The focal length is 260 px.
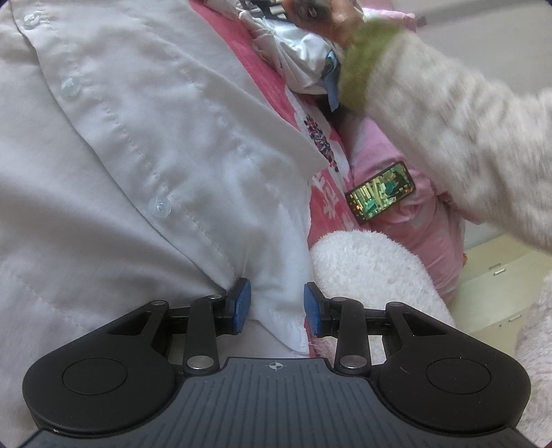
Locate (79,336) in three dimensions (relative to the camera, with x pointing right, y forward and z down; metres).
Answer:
(-0.067, 0.062, 0.037)

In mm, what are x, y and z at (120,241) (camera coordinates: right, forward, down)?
(-62, 88, 5)

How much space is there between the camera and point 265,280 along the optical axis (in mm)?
160

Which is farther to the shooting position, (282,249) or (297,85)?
(297,85)

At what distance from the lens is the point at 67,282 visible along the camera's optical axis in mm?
64

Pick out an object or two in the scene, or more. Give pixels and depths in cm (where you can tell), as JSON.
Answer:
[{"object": "lit phone", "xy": [380, 191], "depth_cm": 50.1}, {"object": "pink bedcover", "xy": [273, 86]}, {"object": "white button-up shirt", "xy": [131, 145], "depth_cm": 10.4}, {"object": "fluffy white cushion", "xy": [373, 269]}]

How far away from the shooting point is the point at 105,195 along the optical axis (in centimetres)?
8.8

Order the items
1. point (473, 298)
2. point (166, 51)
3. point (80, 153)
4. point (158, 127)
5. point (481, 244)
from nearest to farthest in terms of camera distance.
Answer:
point (80, 153)
point (158, 127)
point (166, 51)
point (473, 298)
point (481, 244)

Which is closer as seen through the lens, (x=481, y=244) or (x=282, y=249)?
(x=282, y=249)

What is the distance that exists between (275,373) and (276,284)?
10.5 cm

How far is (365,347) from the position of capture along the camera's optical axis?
69mm

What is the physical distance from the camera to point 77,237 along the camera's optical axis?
72 mm

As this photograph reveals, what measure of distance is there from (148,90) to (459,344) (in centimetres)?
19.2

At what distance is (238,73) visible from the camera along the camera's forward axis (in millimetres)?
235

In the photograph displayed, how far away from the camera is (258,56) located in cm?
37.5

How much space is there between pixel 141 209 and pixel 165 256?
0.02 m

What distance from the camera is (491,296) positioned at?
100.0 cm

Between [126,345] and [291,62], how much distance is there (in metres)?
0.49
